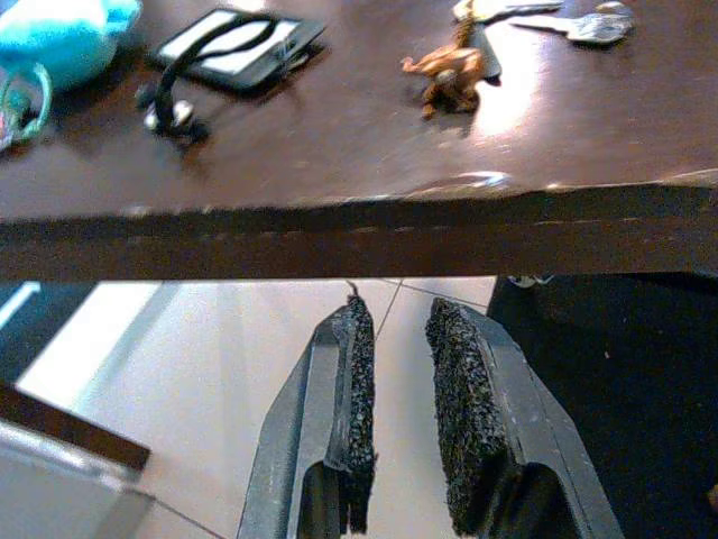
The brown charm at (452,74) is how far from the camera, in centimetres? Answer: 17.7 centimetres
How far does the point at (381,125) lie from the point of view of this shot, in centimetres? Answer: 19.0 centimetres
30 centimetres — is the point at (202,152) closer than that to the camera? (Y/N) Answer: Y
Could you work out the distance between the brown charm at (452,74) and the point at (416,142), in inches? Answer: 1.2 inches
